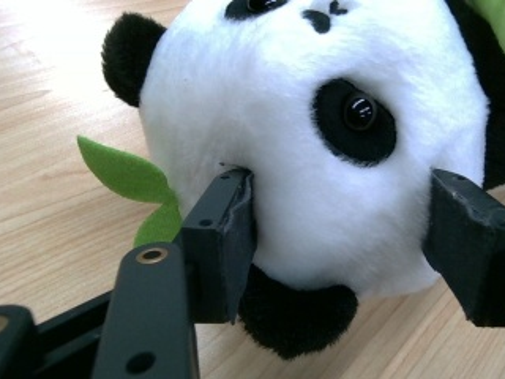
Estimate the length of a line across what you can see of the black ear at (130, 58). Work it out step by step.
Real size ≈ 1.5 cm
Edge pixels: (103, 48), (149, 65)
Size in the image = √((149 − 103)² + (65 − 48)²) = 49 px
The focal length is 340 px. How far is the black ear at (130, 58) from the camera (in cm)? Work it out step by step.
Depth = focal length × real size / size in the image = 340 × 1.5 / 49 = 10.4 cm
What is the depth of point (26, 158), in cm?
16.2
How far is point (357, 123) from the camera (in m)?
0.083
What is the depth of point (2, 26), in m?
0.211
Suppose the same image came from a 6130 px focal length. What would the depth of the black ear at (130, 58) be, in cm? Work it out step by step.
Depth = focal length × real size / size in the image = 6130 × 1.5 / 49 = 187.7 cm
